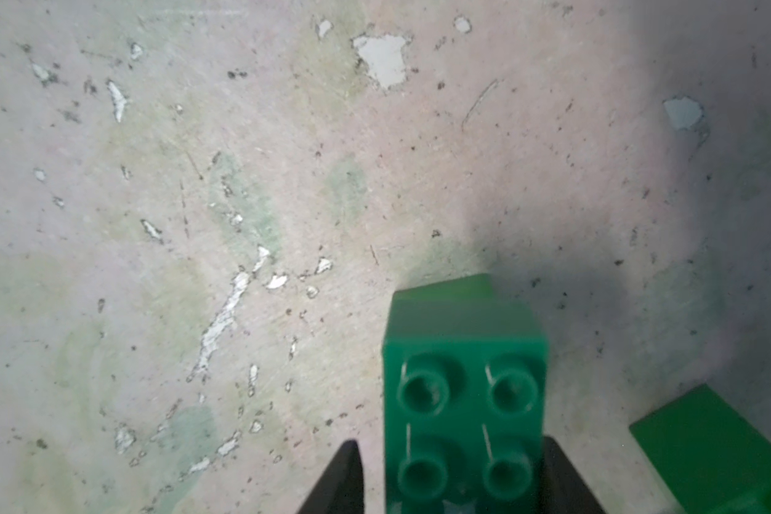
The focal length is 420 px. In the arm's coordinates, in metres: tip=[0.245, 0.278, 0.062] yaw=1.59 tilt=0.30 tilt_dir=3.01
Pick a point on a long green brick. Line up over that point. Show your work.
Long green brick: pixel (464, 400)
Where the gripper would land: (440, 455)
Offset right in the picture: about 0.004 m
Offset up in the picture: about 0.021 m
Picture right, in the arm's axes = (cos(yaw), sin(yaw)) = (cos(1.59), sin(1.59)) = (-0.019, 1.000)
Picture up, in the arm's axes = (-sin(yaw), cos(yaw)) = (-1.000, -0.019)
Move = offset right * picture right + offset up * picture up = 0.004 * (-0.019, 1.000) + 0.021 * (-1.000, -0.019) = (-0.021, 0.004) m
Goal = tip + move = (0.245, 0.278) + (-0.021, 0.004) = (0.224, 0.282) m
Distance to move = sqrt((-0.021)^2 + 0.004^2) = 0.021 m
Lined up to begin with (within 0.02 m)? 0.021 >= 0.02, so no
